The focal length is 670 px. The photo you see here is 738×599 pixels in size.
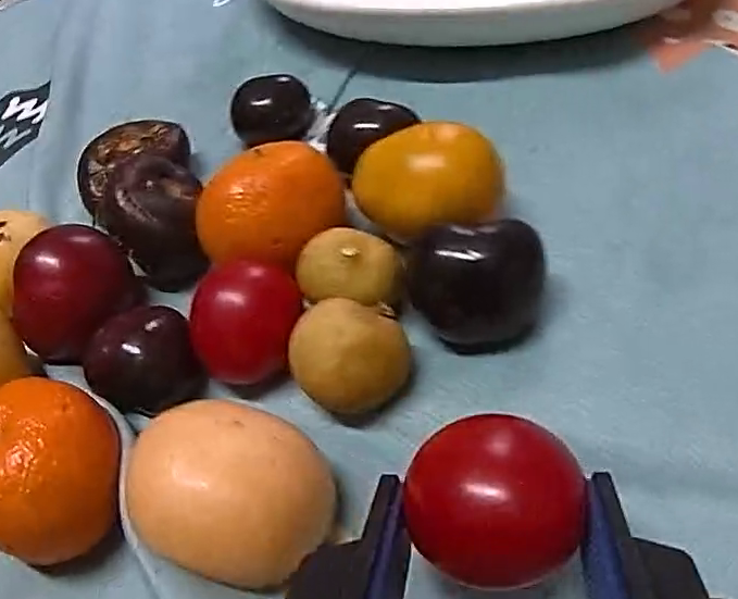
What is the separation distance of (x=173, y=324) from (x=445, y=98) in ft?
0.452

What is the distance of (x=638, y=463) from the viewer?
138 mm

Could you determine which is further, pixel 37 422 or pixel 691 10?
pixel 691 10

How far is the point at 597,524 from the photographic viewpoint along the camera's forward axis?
97 mm

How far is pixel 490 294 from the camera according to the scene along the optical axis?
0.158m

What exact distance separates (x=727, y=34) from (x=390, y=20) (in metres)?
0.152

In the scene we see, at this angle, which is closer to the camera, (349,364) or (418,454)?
(418,454)

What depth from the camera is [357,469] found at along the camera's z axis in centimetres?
15.5

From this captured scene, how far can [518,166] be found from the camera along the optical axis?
0.212 meters

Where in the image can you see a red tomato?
[495, 513]

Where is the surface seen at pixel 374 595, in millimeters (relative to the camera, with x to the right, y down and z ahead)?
(0, 40, 85)

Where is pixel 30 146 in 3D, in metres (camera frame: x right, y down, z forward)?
(-0.172, -0.076, 0.300)

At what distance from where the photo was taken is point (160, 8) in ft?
1.225

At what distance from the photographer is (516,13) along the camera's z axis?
22.5cm

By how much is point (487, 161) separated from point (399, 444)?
0.078 meters

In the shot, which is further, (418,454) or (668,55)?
(668,55)

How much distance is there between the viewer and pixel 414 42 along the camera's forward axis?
252mm

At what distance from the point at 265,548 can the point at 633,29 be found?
9.91 inches
